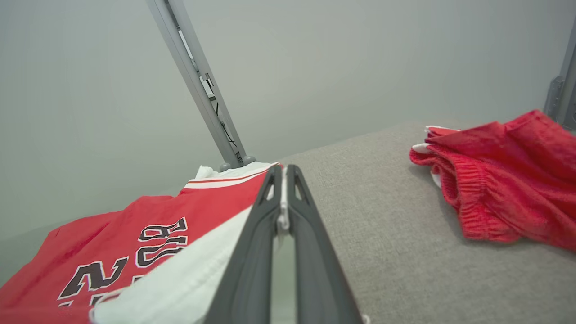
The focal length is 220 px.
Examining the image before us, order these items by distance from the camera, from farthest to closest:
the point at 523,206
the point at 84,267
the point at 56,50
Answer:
1. the point at 56,50
2. the point at 84,267
3. the point at 523,206

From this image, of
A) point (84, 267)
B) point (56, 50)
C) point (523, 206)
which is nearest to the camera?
point (523, 206)

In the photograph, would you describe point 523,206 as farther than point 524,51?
No

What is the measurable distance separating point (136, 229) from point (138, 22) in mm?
486

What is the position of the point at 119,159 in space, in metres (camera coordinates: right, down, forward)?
(-0.487, -0.002, 0.637)

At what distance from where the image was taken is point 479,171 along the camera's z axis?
0.156m

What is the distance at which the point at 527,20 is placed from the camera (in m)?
0.514

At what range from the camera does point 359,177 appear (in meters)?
0.265

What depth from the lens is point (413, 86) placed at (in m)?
0.589

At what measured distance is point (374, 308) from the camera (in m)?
0.145

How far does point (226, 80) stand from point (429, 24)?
51.8 centimetres

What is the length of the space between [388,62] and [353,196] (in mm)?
472

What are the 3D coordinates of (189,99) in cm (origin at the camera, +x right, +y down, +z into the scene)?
(-25.7, -16.2, 58.4)

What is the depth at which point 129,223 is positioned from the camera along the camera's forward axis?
29.4 cm

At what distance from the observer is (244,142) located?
2.151 ft

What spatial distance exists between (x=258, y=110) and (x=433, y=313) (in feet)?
1.836

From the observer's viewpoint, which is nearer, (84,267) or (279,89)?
(84,267)

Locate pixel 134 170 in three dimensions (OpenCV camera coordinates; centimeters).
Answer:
(-45.6, 3.0, 65.5)

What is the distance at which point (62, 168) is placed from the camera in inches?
25.03

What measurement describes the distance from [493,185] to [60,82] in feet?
2.751

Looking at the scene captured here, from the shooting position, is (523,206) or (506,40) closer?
(523,206)

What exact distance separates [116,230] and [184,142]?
37.7 centimetres

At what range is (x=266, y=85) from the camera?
582 mm
